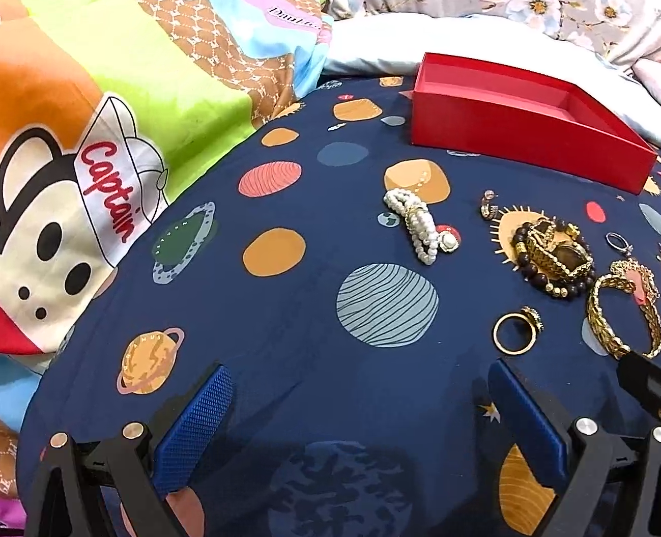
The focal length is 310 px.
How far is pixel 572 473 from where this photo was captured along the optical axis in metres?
0.043

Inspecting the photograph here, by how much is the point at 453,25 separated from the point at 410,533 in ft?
3.971

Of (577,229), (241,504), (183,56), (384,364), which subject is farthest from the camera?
(183,56)

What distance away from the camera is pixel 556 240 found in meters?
0.163

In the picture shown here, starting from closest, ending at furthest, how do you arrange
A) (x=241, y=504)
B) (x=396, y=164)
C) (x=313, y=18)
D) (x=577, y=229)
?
1. (x=241, y=504)
2. (x=577, y=229)
3. (x=396, y=164)
4. (x=313, y=18)

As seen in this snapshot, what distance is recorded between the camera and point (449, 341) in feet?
0.421

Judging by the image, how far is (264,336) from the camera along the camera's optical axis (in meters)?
0.139

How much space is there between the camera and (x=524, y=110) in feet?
0.613

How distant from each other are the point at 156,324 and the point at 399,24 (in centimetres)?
102.5

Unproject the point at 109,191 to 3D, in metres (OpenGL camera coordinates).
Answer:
(-0.166, 0.057, -0.185)

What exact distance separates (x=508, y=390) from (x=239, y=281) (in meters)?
0.136

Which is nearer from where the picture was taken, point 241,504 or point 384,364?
point 241,504

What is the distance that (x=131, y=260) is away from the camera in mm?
185

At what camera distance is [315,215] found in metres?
0.193

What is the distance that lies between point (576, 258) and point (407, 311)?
0.336ft

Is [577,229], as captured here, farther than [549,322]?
Yes

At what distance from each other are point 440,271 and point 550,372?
7.7 cm

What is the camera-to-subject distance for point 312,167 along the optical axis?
0.235 metres

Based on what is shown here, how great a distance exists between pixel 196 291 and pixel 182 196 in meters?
0.112

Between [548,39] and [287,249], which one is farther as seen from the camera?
[548,39]

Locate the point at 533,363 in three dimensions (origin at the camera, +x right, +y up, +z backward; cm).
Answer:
(9.0, -4.3, -11.4)

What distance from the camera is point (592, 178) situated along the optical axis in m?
0.201

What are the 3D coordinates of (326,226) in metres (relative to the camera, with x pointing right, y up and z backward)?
(-0.002, 0.025, -0.185)
